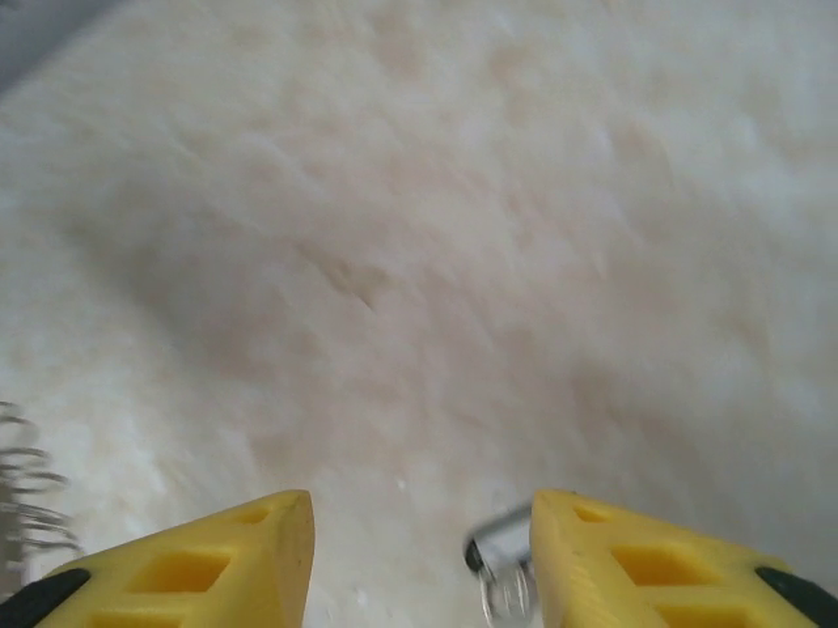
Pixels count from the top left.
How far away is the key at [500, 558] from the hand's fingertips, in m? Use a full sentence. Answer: Measured at the fingertips, my distance to the key at [500, 558] is 0.165 metres.
